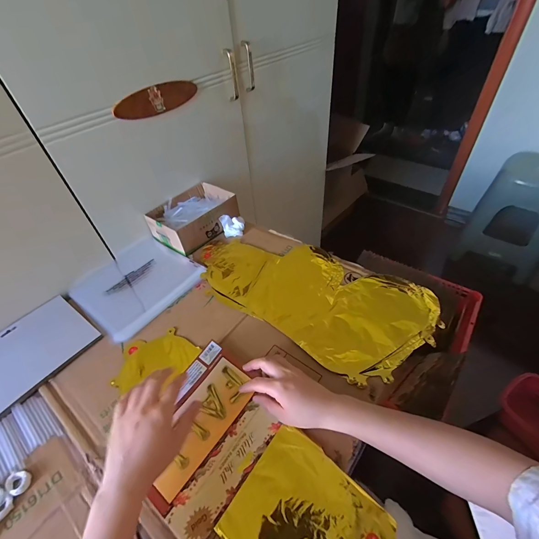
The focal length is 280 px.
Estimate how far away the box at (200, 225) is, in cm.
69.0
